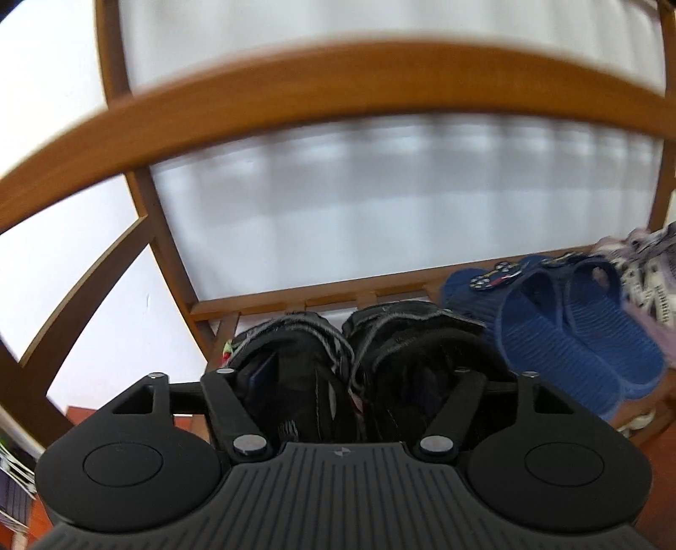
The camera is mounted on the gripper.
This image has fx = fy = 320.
viewer distance to the spot at pixel (287, 169): 273 millimeters.
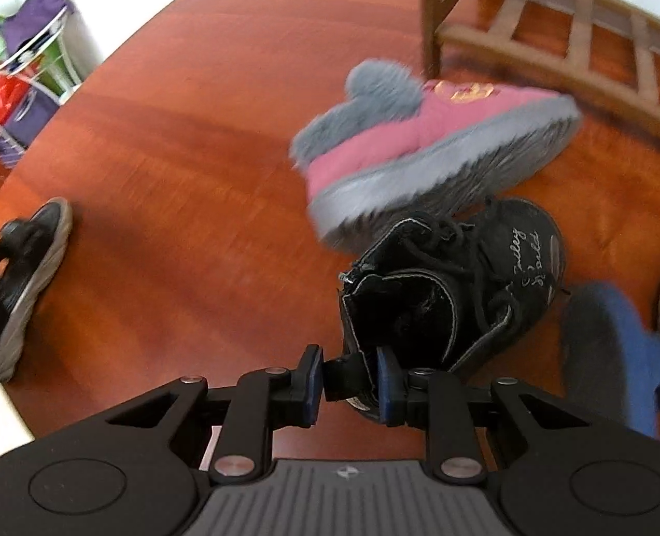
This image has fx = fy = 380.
viewer distance to the spot at pixel (166, 259): 292 millimeters.
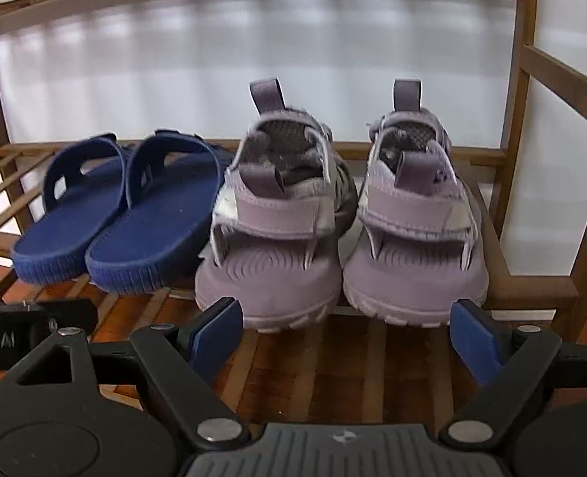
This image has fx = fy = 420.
viewer distance to the spot at pixel (382, 306): 203 millimeters.
